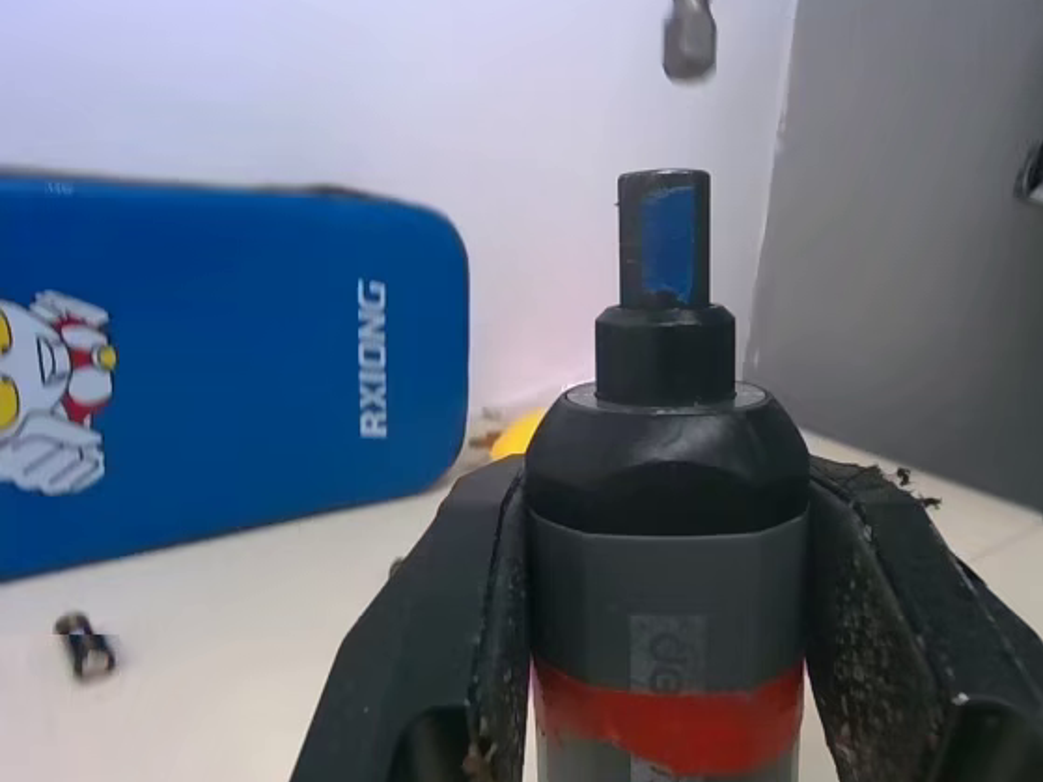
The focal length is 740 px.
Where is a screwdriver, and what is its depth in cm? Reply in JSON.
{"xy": [667, 575], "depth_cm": 7.4}
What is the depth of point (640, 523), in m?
0.073
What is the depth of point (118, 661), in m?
0.312
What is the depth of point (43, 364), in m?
0.346
